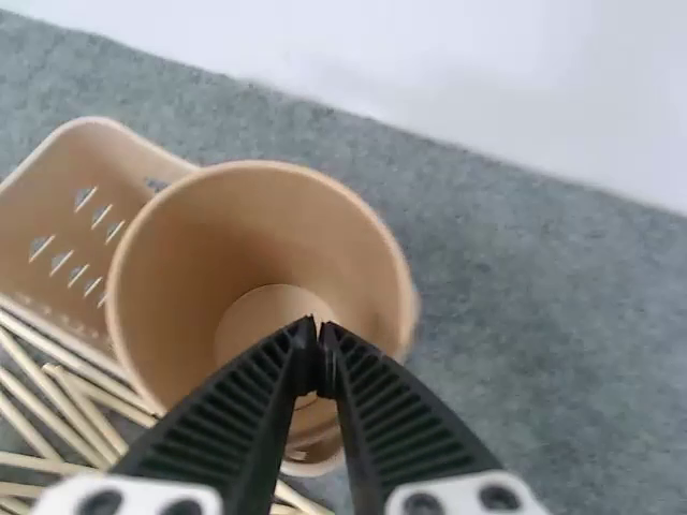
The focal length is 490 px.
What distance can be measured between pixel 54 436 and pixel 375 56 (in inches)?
12.63

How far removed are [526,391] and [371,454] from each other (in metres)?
0.251

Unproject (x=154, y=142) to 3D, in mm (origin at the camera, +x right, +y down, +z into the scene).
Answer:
(-138, -83, 366)

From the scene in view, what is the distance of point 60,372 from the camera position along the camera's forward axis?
302 millimetres

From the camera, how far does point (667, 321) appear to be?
331 mm

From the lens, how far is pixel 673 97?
0.308 m

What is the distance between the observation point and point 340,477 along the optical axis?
284 millimetres

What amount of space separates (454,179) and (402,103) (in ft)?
0.240

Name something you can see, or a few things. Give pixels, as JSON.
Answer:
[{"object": "basket", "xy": [64, 199]}]

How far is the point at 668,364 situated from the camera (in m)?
0.319

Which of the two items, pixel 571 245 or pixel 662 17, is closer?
pixel 662 17

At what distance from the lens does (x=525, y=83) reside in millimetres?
330

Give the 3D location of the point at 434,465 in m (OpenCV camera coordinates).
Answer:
(0.017, 0.037, 0.085)

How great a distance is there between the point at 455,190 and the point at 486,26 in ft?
0.363

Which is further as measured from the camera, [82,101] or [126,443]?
[82,101]

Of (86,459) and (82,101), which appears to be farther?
(82,101)

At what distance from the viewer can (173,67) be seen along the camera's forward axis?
0.393 m

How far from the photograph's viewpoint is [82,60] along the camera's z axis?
0.392 metres
